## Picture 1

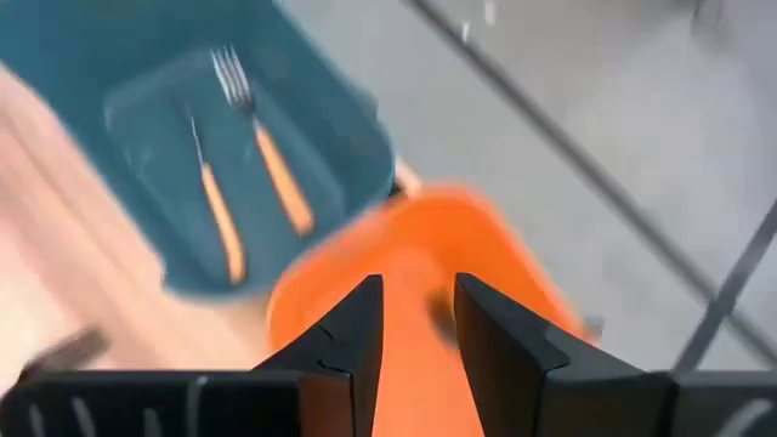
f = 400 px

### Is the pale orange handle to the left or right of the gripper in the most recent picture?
left

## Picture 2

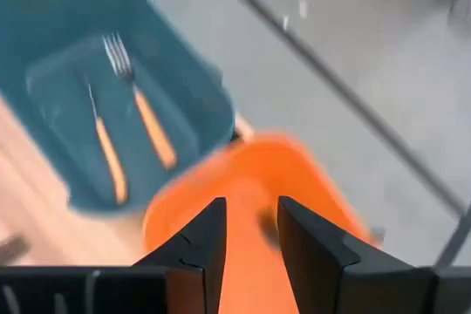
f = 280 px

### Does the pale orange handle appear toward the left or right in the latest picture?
left

